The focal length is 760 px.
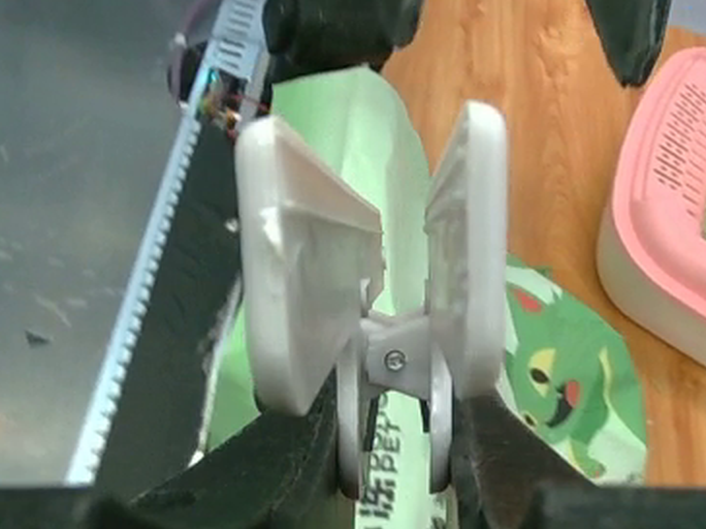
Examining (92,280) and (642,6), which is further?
(92,280)

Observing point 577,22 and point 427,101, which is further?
point 577,22

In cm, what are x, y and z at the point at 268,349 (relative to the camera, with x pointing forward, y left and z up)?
(8.7, 0.9, -1.0)

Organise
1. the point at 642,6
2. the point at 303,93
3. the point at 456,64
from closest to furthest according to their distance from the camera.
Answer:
the point at 642,6
the point at 303,93
the point at 456,64

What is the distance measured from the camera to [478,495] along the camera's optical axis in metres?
0.075

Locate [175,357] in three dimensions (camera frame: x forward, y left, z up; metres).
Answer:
(0.483, 0.109, -0.058)

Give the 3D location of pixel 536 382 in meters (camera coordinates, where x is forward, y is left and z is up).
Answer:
(0.401, -0.100, -0.064)

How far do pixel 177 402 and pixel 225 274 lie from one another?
0.305 feet

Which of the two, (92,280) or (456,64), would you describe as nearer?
(92,280)

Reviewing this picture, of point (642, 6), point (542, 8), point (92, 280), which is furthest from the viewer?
point (542, 8)

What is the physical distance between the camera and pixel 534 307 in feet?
1.334

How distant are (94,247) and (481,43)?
0.390 metres

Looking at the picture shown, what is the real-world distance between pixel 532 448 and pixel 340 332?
0.129 feet

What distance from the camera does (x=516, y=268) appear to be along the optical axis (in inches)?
16.57

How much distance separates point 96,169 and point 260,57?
166mm

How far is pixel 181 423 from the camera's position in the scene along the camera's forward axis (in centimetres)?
46.4

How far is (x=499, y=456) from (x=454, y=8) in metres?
0.680

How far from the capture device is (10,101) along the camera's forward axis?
21.84 inches

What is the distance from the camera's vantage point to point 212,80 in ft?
1.962

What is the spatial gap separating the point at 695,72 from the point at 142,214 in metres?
0.441

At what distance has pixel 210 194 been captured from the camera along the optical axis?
0.544m

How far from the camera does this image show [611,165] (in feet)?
2.119

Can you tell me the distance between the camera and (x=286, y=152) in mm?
87
